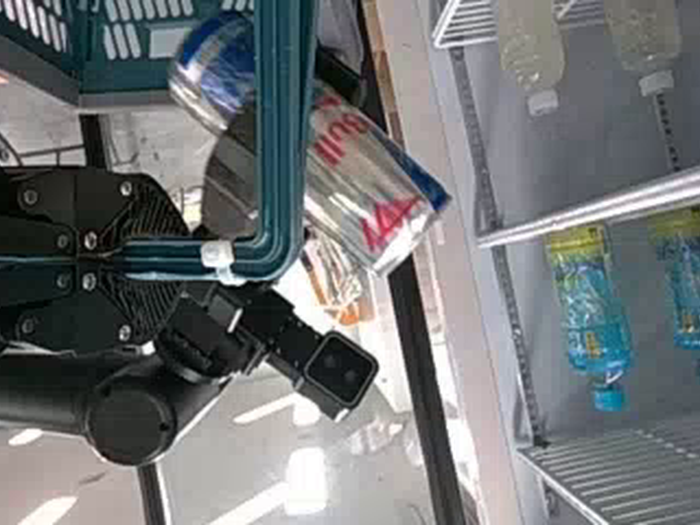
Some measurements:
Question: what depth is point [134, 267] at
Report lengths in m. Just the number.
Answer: 0.158

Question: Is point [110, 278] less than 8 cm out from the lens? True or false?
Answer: False.

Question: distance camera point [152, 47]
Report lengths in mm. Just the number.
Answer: 451

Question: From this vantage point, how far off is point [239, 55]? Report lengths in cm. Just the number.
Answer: 20.8

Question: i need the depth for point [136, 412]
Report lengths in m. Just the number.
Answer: 0.368

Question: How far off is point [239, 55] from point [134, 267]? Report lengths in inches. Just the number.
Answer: 4.3

